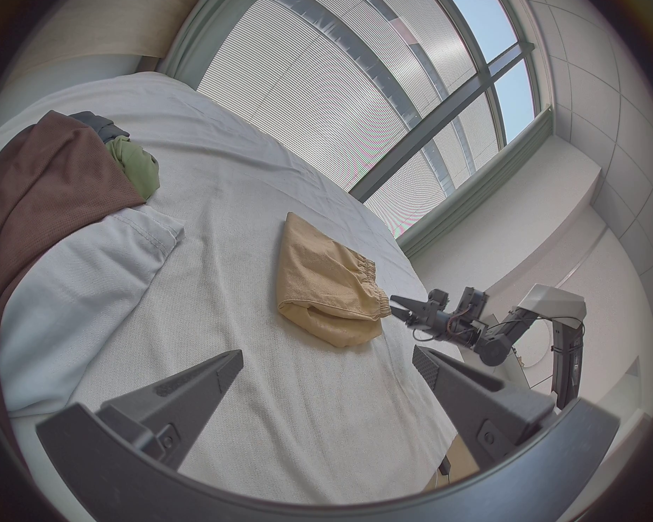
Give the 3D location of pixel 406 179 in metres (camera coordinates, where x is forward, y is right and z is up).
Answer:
(1.398, 0.683, 0.690)

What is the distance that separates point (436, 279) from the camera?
5.957ft

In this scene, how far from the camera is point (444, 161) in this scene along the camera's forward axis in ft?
4.272

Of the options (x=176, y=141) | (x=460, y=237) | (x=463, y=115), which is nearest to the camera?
(x=176, y=141)

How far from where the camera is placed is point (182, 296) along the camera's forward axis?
17.2cm

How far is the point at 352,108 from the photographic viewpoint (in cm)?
97.7

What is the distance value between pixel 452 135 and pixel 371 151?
28.71 inches

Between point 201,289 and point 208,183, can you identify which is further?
point 208,183

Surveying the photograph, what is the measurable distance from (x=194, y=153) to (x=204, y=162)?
0.119 ft

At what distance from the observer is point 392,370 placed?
0.352m

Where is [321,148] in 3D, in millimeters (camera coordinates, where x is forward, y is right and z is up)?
(1145, -34, 780)

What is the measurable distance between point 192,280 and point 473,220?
234.6 centimetres

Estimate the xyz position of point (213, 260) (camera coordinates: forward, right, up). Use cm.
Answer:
(22.9, -15.7, 0.1)

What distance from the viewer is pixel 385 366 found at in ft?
1.134

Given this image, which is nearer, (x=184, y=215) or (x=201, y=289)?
(x=201, y=289)

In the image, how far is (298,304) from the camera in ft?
0.820

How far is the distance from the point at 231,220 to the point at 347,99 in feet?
3.893

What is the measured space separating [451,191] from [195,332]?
212.5 cm

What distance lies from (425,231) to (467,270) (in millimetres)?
608

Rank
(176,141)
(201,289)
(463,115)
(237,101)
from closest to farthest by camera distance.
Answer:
(201,289), (176,141), (237,101), (463,115)

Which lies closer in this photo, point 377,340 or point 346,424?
point 346,424

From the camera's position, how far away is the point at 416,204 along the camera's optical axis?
161.2 centimetres

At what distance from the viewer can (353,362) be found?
29.5cm
